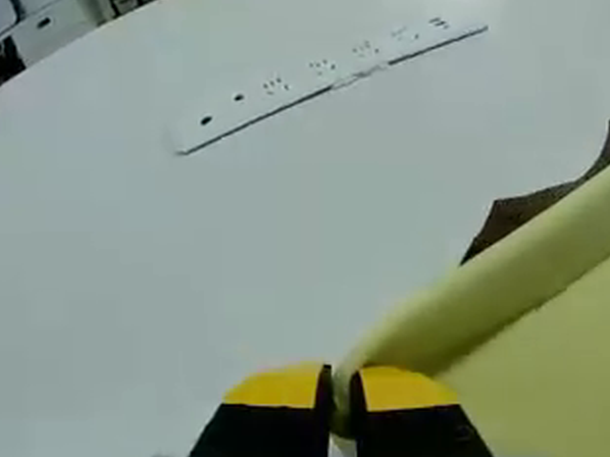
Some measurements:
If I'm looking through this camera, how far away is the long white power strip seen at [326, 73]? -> approximately 32.2 centimetres
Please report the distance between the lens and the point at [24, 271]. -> approximately 25.5 centimetres
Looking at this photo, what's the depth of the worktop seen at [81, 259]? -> approximately 24.6 centimetres
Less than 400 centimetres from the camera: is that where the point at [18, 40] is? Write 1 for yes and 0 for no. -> 1
